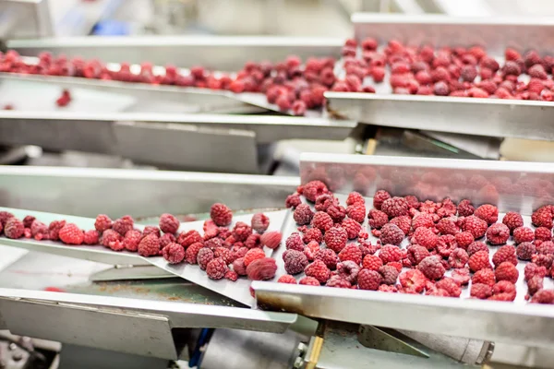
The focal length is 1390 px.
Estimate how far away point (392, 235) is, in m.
1.27
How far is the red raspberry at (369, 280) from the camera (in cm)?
121.9
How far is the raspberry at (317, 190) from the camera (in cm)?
132.9
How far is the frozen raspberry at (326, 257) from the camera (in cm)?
125.0
